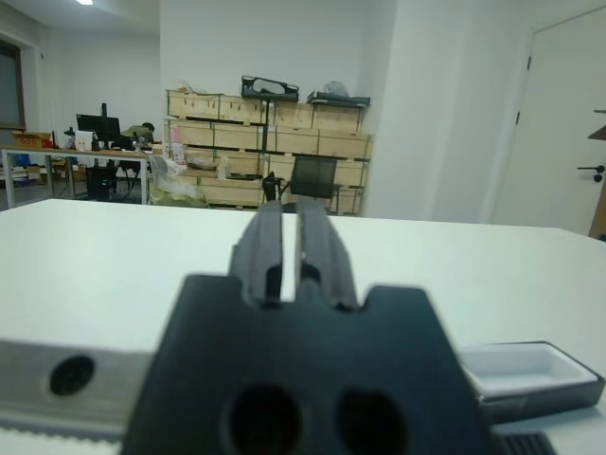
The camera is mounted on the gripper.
Which of these is closer to the viewer: the point at (395, 32) or the point at (170, 274)?
Between the point at (395, 32) and the point at (170, 274), the one that comes first in depth is the point at (170, 274).
Which is closest to the camera between the point at (161, 258) and the point at (347, 220)?
In this photo, of the point at (161, 258) and the point at (347, 220), the one closer to the camera is the point at (161, 258).
Guess how far the point at (505, 52) is from the lens.
The point at (505, 52) sits 2.45m from the camera.
